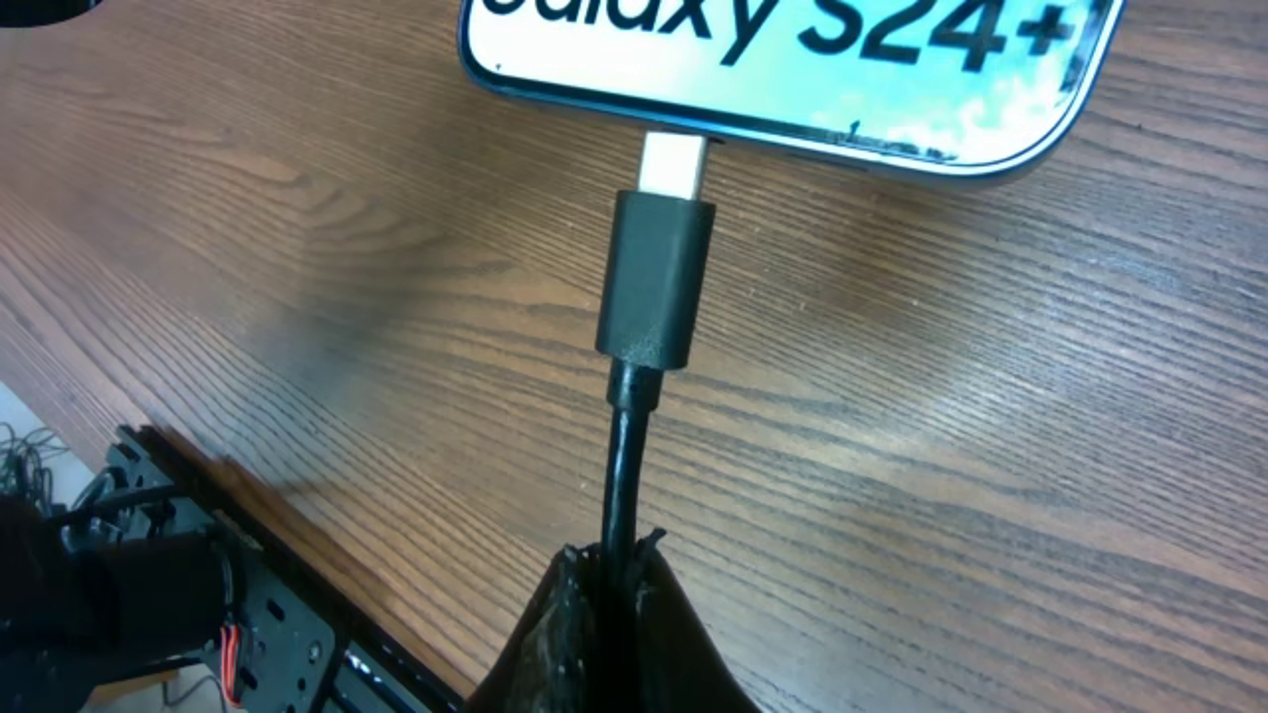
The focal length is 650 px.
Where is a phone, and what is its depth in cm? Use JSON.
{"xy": [926, 88], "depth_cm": 6.4}
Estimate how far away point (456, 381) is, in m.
0.338
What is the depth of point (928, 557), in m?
0.234
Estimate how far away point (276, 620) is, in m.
0.336
